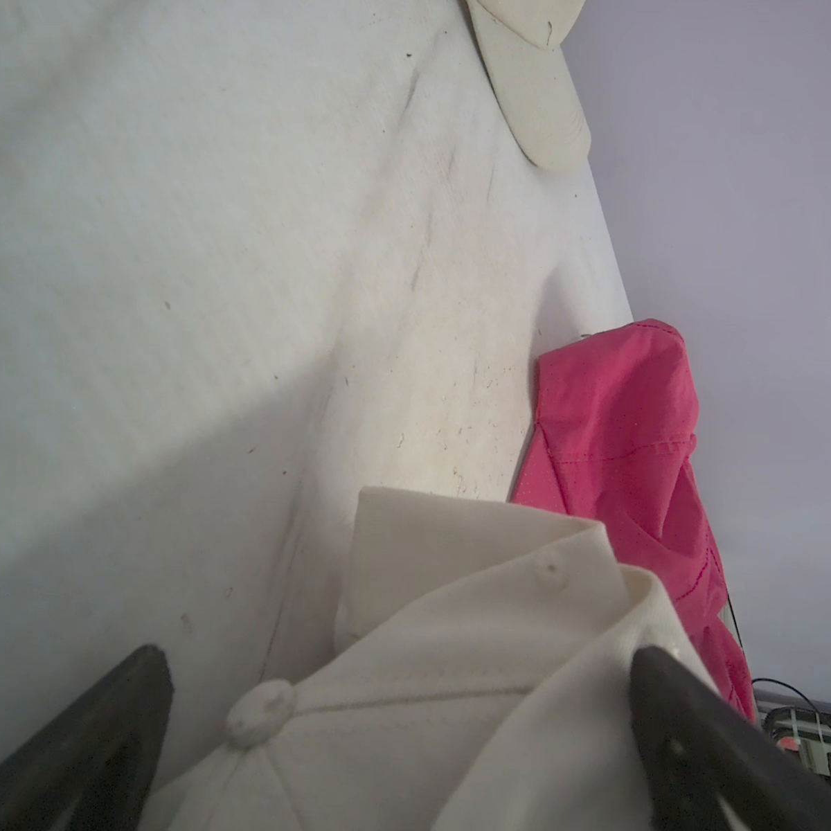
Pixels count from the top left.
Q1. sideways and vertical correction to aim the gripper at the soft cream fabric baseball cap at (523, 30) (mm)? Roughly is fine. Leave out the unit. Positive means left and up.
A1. -76, 156

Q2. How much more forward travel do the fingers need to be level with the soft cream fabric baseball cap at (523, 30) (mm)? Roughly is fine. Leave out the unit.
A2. 305

